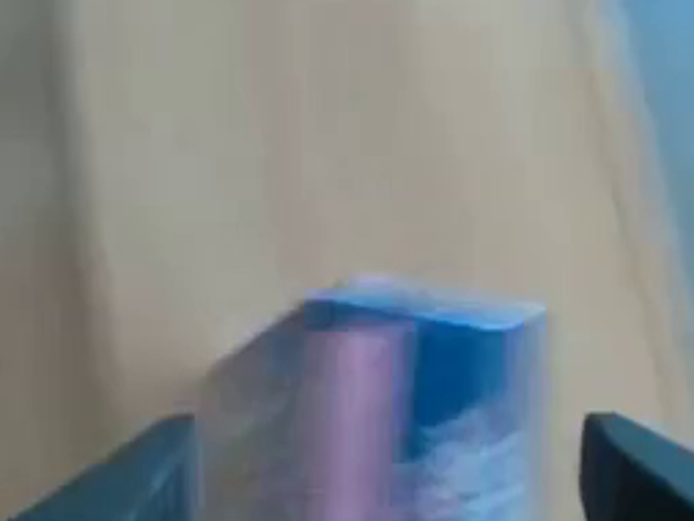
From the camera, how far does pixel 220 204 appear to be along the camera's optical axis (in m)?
0.28

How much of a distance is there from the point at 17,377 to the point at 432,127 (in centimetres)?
16.5

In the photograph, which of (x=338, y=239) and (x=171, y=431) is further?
(x=338, y=239)

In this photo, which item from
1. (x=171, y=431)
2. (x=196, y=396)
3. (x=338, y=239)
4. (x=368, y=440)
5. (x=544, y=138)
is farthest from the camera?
(x=544, y=138)

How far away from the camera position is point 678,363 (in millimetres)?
313

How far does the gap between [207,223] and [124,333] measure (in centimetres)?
4.3

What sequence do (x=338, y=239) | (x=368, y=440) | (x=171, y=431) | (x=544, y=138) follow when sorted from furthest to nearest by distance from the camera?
(x=544, y=138)
(x=338, y=239)
(x=368, y=440)
(x=171, y=431)

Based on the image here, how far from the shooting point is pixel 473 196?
0.31 m

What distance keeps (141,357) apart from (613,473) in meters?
0.19

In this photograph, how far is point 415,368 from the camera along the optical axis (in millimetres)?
159

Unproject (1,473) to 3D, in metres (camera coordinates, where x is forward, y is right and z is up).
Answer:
(0.285, -0.113, -0.070)

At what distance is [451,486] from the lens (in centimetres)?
15.6

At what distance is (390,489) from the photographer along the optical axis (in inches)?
6.06

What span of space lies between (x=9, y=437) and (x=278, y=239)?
11.1 centimetres

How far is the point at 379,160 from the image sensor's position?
0.30 m

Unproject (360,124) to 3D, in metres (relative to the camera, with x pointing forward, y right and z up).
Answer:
(0.305, 0.004, 0.046)

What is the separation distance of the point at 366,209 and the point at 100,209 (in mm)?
86

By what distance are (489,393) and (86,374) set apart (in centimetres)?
18.2

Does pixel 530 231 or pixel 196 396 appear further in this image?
pixel 530 231

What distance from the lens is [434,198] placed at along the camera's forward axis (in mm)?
305

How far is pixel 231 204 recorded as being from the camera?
285 mm

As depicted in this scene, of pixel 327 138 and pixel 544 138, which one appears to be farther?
pixel 544 138

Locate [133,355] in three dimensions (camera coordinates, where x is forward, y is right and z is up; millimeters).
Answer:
(264, -64, -28)
